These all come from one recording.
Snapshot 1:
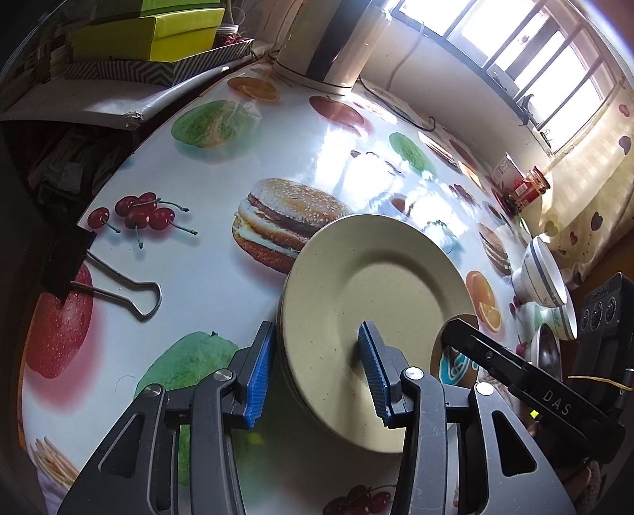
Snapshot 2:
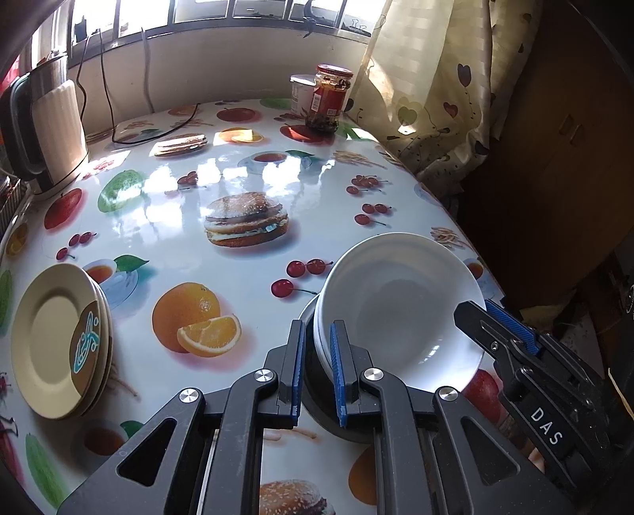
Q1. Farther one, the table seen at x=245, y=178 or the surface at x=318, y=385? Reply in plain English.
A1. The table seen at x=245, y=178, I'd say.

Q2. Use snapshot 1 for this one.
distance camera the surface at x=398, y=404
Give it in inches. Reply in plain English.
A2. That's 2.7 inches.

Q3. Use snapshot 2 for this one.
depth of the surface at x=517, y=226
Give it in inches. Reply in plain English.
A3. About 27.1 inches.

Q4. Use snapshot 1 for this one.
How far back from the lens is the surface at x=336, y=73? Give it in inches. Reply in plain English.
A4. About 11.1 inches from the camera.

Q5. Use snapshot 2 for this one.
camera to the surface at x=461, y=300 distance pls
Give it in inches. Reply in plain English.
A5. I'd say 5.4 inches.

